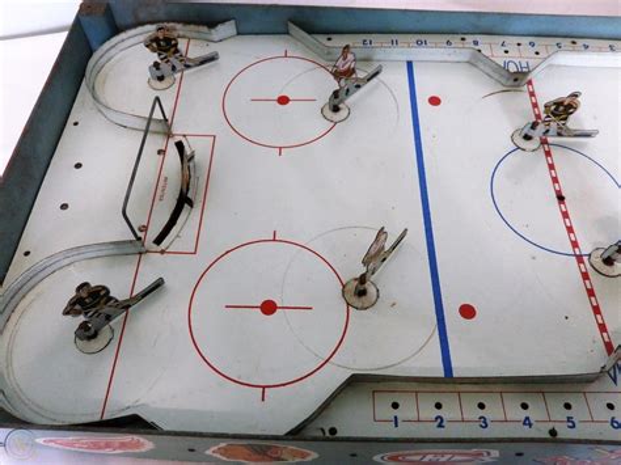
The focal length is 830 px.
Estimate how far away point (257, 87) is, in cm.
87.1
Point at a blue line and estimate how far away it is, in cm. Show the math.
Position in the image: (429, 227)
Edges: (408, 62), (447, 376)
Apparent span = √((447 - 408)² + (376 - 62)²) = 316 px
Actual span ≈ 27.4 cm
Depth = focal length × actual span / apparent span = 830 × 27.4 / 316 = 72.0 cm
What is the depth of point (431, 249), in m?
0.753
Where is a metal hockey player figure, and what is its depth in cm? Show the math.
Position in the image: (100, 313)
Edges: (75, 332), (161, 278)
Apparent span = √((161 - 75)² + (332 - 278)²) = 102 px
Actual span ≈ 8.5 cm
Depth = focal length × actual span / apparent span = 830 × 8.5 / 102 = 69.2 cm
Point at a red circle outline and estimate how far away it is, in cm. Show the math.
Position in the image: (283, 383)
Edges: (188, 322), (349, 311)
Apparent span = √((349 - 188)² + (322 - 311)²) = 161 px
Actual span ≈ 13.5 cm
Depth = focal length × actual span / apparent span = 830 × 13.5 / 161 = 69.6 cm
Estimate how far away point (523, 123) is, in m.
0.837
